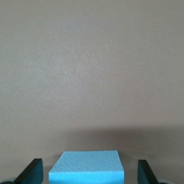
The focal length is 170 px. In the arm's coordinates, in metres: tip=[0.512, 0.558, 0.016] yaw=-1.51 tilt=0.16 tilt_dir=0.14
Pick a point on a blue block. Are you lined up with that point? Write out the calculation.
Blue block: at (86, 179)
Where the gripper would land: (91, 163)
Gap right in the image ≈ -0.001 m
Gap up in the image ≈ 0.003 m
Image right, in the arm's axes = (cos(yaw), sin(yaw)) = (cos(-1.51), sin(-1.51)) = (0.061, -0.998)
Image up, in the arm's axes = (-sin(yaw), cos(yaw)) = (0.998, 0.061)
Move = gap right × image right + gap up × image up = -0.001 × (0.061, -0.998) + 0.003 × (0.998, 0.061) = (0.003, 0.001) m
New position = tip + move = (0.512, 0.558) + (0.003, 0.001) = (0.515, 0.559) m
Distance to move = √(0.003² + 0.001²) = 0.003 m
Lined up (within 0.02 m)? 0.003 < 0.02, so yes
